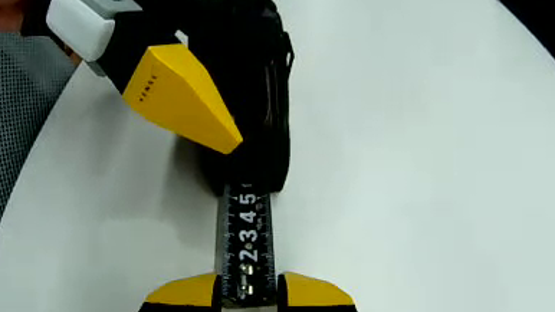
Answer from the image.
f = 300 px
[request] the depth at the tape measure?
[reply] ~139mm
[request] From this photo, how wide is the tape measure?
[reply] ~23mm
